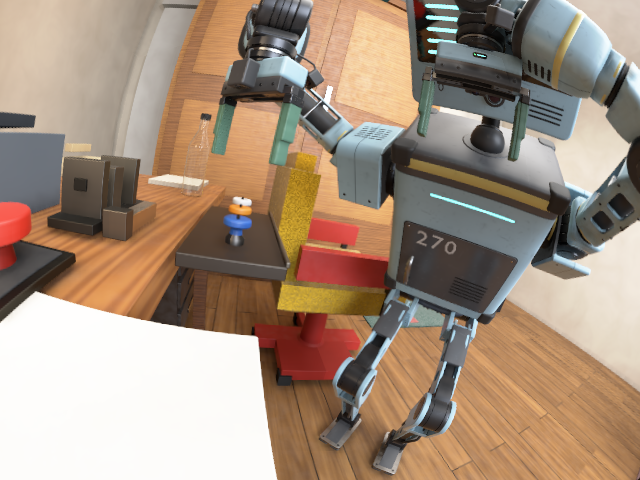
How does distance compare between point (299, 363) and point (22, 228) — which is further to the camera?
point (299, 363)

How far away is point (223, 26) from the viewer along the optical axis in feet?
4.612

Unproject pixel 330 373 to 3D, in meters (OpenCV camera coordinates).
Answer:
(0.048, 0.607, 1.121)

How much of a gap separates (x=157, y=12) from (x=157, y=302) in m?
3.387

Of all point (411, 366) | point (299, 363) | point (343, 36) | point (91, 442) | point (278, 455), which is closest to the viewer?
point (91, 442)

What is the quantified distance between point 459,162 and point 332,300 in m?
0.688

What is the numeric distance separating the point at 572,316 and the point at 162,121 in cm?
430.0

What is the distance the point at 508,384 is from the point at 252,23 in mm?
2045

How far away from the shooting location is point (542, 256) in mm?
437

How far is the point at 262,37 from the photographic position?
0.263 meters

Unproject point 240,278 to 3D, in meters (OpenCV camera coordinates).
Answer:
(-0.617, 0.299, 2.013)

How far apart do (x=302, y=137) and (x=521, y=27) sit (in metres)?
1.777

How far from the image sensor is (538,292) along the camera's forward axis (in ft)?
8.218

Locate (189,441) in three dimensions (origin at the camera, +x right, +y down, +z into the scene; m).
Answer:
(-0.067, 0.103, 0.099)

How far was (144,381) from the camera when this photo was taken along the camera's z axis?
125mm

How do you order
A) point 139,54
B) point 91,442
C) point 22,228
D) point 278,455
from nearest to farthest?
point 91,442, point 22,228, point 278,455, point 139,54

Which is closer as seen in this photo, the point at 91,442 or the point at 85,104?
the point at 91,442

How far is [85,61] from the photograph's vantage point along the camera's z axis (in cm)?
120.3

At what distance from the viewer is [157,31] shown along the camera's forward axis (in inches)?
72.47

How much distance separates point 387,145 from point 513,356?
2.071 meters

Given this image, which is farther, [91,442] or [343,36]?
[343,36]

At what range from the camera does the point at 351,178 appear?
568 mm

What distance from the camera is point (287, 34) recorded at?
0.281 metres
